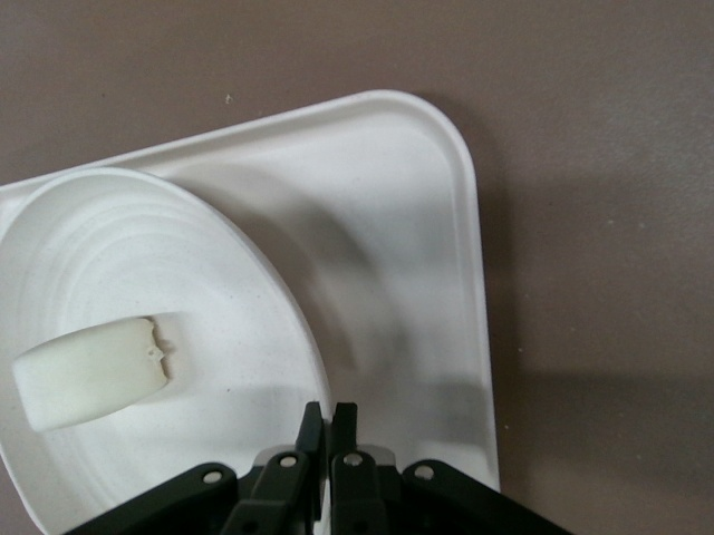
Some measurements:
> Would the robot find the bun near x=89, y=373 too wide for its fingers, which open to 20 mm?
Yes
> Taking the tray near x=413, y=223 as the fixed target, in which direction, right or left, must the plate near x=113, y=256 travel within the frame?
Right
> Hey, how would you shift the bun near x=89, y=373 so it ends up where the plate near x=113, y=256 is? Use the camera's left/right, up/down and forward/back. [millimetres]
Right: 1 mm; up: 47 mm; forward: 15 mm
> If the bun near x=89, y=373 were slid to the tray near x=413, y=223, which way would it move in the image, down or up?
Up
